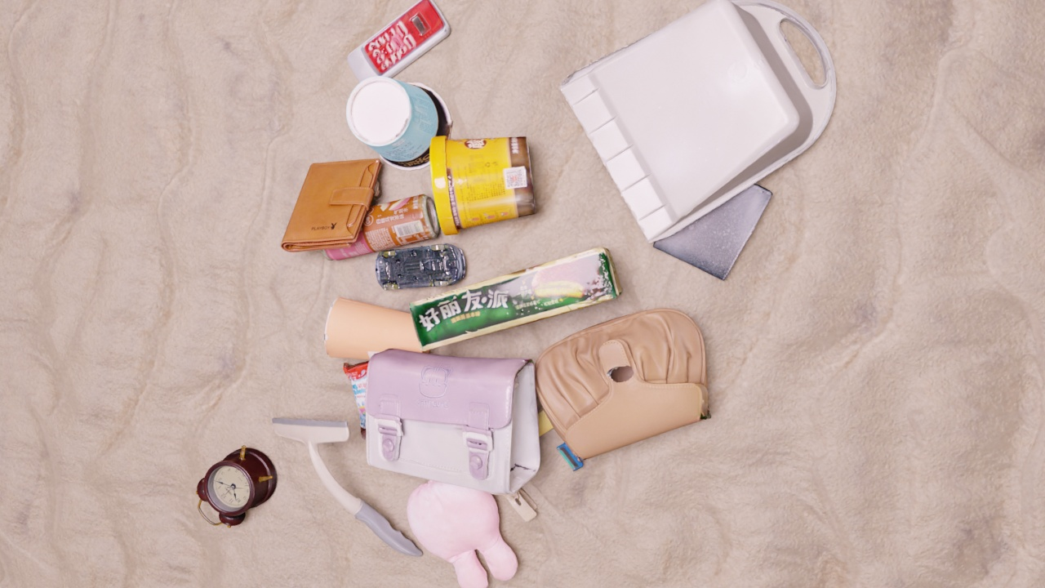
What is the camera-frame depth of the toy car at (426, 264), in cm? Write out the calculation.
Edges: (375, 269), (466, 263)
Real size parallel to the image plane ≈ 11.6 cm
Size in pixels = √((466 - 375)² + (269 - 263)²) = 91 px
Focal length ≈ 750 px
Depth = focal length · real size / size in pixels = 750 · 11.6 / 91 = 95.6 cm
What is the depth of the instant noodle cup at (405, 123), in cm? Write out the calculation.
Edges: (347, 101), (429, 160)
Real size parallel to the image plane ≈ 12.2 cm
Size in pixels = √((429 - 347)² + (160 - 101)²) = 101 px
Depth = focal length · real size / size in pixels = 750 · 12.2 / 101 = 90.6 cm
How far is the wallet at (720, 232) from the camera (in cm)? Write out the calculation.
Edges: (757, 185), (706, 272)
Real size parallel to the image plane ≈ 12.1 cm
Size in pixels = √((757 - 706)² + (272 - 185)²) = 101 px
Depth = focal length · real size / size in pixels = 750 · 12.1 / 101 = 89.9 cm
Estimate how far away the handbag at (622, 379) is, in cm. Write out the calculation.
Edges: (543, 413), (705, 351)
Real size parallel to the image plane ≈ 20.3 cm
Size in pixels = √((705 - 543)² + (413 - 351)²) = 173 px
Depth = focal length · real size / size in pixels = 750 · 20.3 / 173 = 88.0 cm
